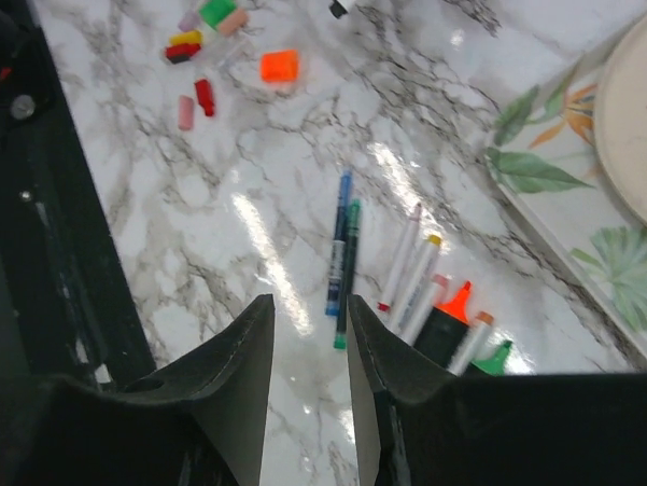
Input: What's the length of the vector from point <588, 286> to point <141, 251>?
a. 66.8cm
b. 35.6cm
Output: b
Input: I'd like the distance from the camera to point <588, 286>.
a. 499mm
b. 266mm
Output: b
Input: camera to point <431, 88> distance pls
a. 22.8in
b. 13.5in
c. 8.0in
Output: b
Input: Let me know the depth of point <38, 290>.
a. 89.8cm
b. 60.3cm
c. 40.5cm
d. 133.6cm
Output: c
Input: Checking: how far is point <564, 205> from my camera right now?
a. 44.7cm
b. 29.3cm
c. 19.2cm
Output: b
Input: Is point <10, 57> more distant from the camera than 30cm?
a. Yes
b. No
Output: a
